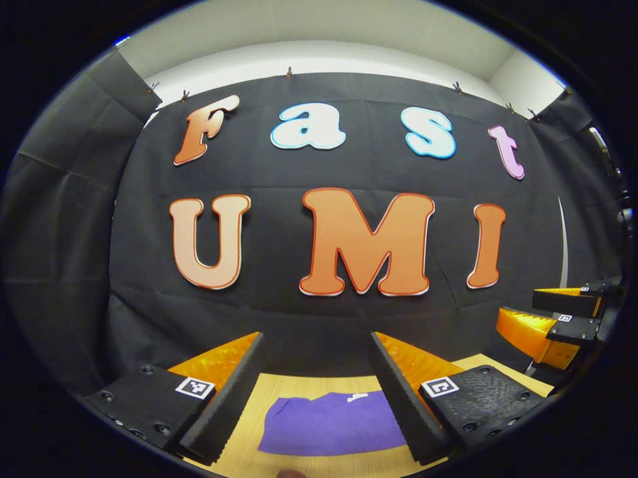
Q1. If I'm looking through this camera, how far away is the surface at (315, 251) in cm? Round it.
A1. That's 58 centimetres.

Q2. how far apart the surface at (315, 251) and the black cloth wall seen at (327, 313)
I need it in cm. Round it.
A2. My estimate is 21 centimetres.

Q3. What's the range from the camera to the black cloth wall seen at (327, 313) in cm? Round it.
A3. About 59 centimetres.

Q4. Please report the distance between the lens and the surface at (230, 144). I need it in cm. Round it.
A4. I'd say 60 centimetres.

